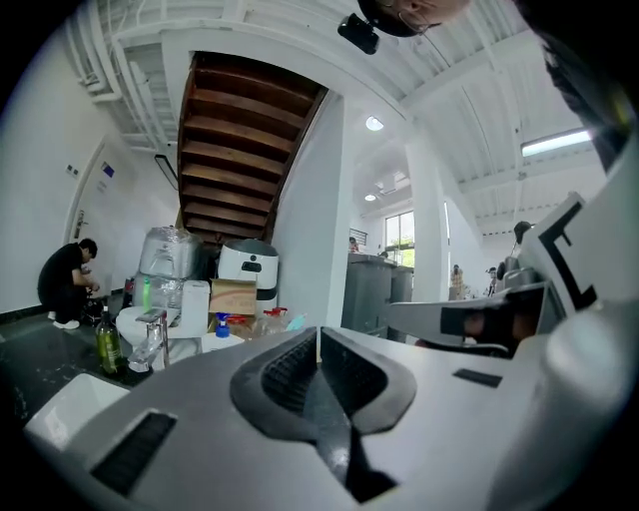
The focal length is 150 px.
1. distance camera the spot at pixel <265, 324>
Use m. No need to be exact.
0.91 meters
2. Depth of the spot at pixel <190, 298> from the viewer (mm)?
726 millimeters
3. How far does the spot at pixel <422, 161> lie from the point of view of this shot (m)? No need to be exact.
1.15 meters
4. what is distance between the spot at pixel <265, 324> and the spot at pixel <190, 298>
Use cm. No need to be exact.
50 centimeters
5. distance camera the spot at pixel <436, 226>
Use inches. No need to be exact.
41 inches
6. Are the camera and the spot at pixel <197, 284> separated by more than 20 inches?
yes
